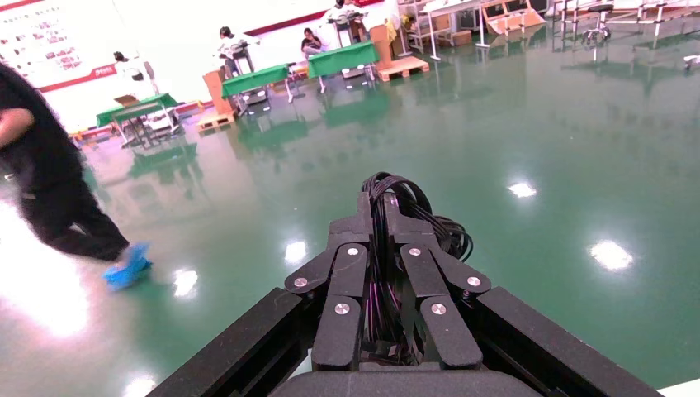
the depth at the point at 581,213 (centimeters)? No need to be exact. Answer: 207 centimeters
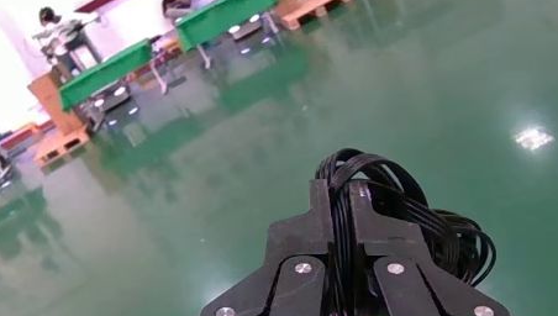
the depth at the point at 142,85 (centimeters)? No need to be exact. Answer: 720 centimeters
